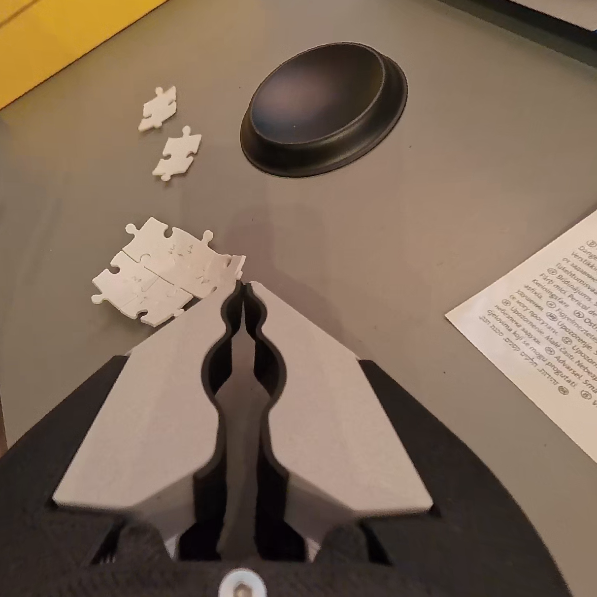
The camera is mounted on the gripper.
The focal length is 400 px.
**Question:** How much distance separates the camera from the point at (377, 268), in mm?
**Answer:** 178

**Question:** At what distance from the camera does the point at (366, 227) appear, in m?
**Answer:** 0.189

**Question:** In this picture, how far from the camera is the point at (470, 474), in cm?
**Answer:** 7.3

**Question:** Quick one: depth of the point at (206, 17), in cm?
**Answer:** 31.4

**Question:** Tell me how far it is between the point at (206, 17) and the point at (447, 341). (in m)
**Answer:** 0.308

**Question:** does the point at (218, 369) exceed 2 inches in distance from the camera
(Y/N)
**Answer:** Y

